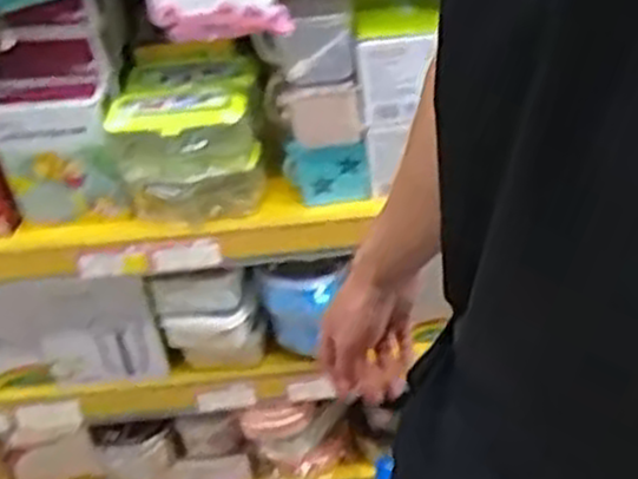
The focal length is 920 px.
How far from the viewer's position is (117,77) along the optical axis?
1.16 meters

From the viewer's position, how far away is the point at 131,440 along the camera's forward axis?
1431mm

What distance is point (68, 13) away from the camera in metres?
1.11

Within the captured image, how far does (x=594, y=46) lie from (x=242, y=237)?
97.3 centimetres

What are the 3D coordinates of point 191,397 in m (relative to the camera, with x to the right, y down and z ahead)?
(-0.183, 0.230, 1.377)

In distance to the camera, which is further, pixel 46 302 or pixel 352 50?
pixel 46 302

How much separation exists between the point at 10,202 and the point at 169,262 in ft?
0.71

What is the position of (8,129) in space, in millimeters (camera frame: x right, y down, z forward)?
(-361, -131, 1112)

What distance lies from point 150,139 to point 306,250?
10.28 inches

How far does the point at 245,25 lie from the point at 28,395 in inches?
25.64

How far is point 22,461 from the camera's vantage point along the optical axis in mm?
1474

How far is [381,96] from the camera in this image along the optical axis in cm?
110.7

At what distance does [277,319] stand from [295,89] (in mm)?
382

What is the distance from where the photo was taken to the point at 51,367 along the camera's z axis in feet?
4.40

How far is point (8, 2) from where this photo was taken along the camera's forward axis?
100.6cm

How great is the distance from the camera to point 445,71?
0.37 metres

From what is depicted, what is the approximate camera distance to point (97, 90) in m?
1.15

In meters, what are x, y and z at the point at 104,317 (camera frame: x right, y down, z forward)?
(-0.296, 0.108, 1.319)

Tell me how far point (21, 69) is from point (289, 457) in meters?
0.72
